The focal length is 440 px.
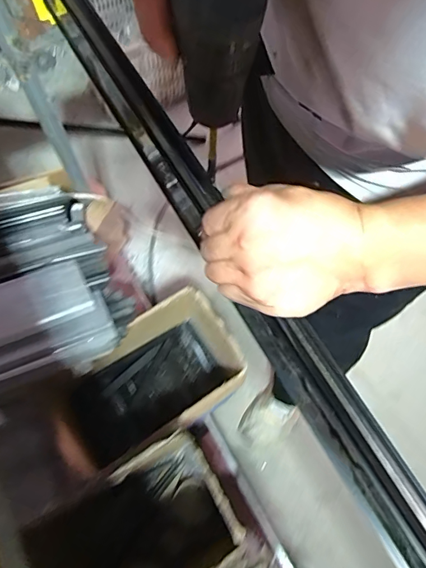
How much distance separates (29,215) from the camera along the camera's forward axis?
837 millimetres

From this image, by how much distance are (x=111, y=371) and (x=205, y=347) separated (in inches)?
8.51

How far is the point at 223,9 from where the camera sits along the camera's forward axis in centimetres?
21.1

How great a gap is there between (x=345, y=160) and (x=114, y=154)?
48.10 inches

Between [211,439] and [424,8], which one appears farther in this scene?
[211,439]

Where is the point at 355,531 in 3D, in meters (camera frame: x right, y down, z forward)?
(0.350, 0.612, 1.081)

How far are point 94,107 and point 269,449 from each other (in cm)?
130.2

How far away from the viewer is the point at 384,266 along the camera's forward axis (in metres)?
0.290

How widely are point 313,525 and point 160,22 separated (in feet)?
3.693

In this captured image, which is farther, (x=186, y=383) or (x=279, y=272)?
(x=186, y=383)

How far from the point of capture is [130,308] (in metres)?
0.778

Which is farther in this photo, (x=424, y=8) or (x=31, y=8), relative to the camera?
(x=31, y=8)

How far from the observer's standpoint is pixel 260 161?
61.4 cm

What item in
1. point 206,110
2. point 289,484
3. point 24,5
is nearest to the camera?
point 206,110

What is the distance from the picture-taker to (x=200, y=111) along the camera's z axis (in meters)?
0.277

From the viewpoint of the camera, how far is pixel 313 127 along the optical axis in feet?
1.297

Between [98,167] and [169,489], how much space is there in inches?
40.50

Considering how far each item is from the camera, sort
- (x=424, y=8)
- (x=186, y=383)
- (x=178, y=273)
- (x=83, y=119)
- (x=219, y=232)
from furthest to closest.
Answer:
(x=83, y=119), (x=178, y=273), (x=186, y=383), (x=219, y=232), (x=424, y=8)

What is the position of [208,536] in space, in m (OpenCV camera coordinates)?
(-0.009, 0.493, 0.857)

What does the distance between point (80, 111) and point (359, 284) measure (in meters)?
1.504

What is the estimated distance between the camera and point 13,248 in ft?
2.587

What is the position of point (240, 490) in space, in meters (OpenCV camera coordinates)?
(0.060, 0.453, 0.962)

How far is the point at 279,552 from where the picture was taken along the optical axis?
3.151ft
